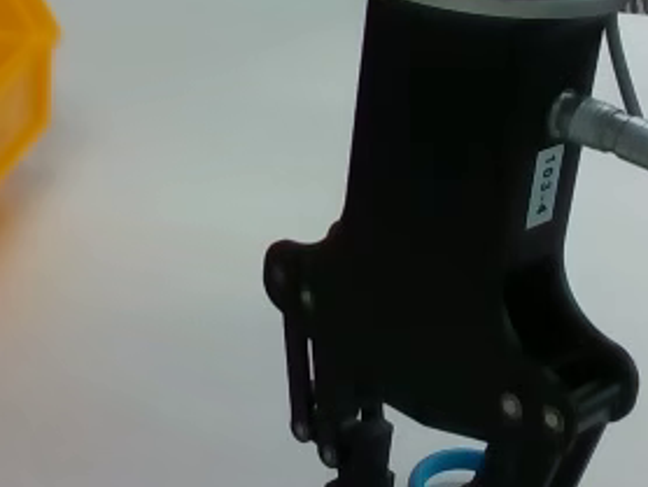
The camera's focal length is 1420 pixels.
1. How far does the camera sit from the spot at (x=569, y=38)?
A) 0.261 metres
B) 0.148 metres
A
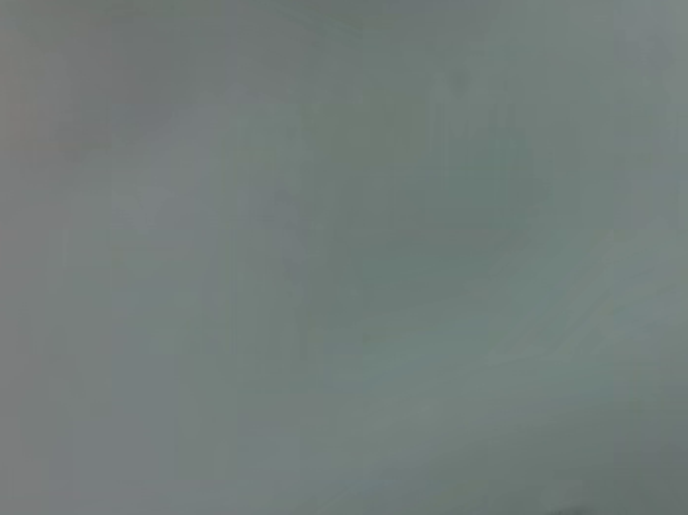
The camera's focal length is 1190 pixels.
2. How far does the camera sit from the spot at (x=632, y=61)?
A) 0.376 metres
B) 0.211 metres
B
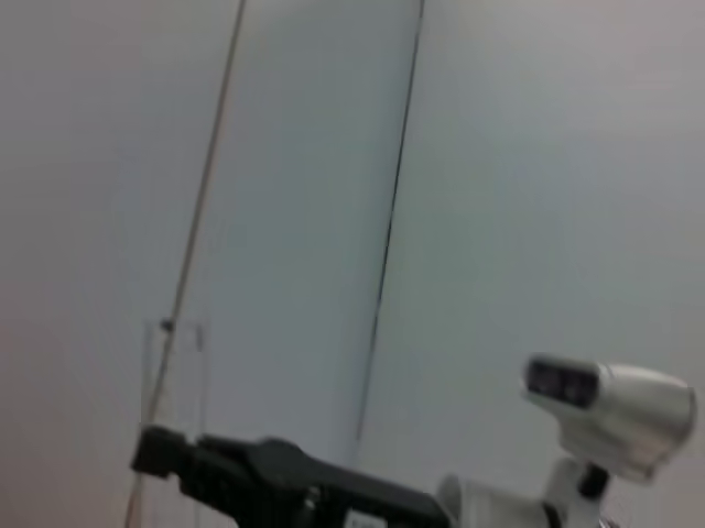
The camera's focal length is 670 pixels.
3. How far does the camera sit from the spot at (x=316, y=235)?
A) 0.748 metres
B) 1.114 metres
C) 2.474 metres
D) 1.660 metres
A
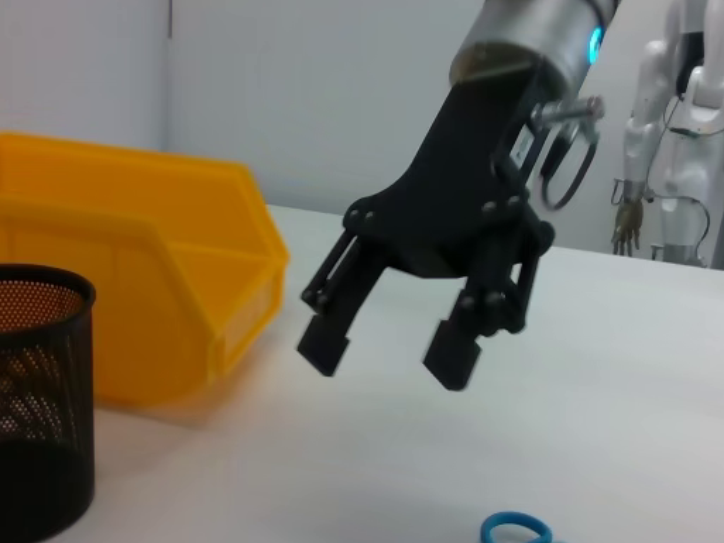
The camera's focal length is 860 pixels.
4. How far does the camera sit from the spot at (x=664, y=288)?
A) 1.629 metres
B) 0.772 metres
B
